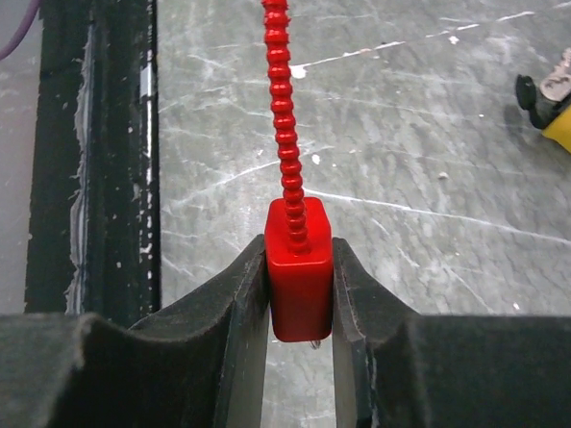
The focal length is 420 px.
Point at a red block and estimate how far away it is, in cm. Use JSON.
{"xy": [300, 273], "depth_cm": 11.2}
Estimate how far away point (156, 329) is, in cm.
7.1
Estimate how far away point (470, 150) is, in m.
0.300
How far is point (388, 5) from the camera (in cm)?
34.6
